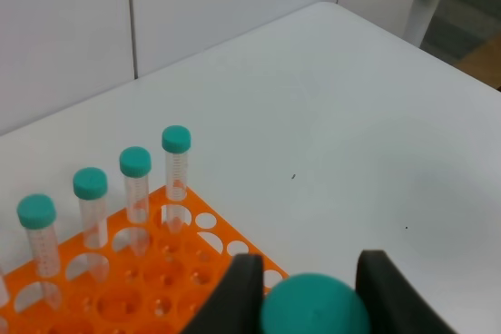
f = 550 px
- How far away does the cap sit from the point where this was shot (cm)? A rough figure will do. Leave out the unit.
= 10
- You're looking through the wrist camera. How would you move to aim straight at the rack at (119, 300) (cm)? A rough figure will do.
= left: 12 and down: 15
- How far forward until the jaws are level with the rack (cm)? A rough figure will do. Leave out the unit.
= 19
